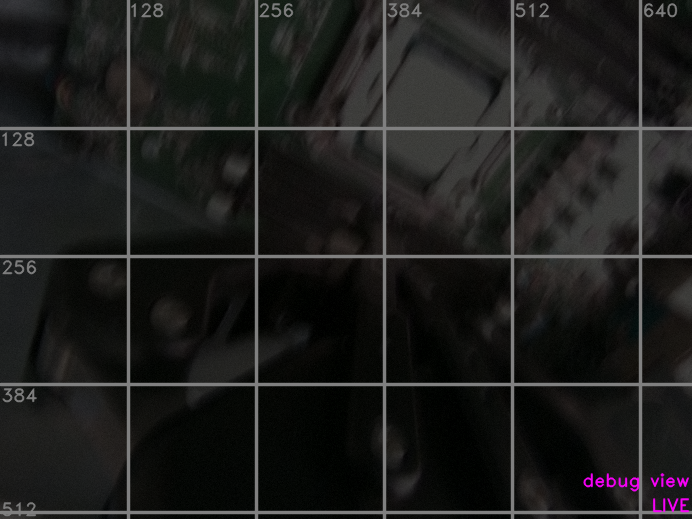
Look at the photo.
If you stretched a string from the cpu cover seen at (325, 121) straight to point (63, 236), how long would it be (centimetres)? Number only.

15.2

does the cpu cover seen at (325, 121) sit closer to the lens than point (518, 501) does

nope

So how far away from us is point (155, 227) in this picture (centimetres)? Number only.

21.6

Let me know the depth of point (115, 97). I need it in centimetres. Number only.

18.1

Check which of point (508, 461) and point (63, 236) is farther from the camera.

point (63, 236)

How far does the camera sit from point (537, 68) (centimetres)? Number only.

17.2

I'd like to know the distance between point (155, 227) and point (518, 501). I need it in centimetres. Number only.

20.2

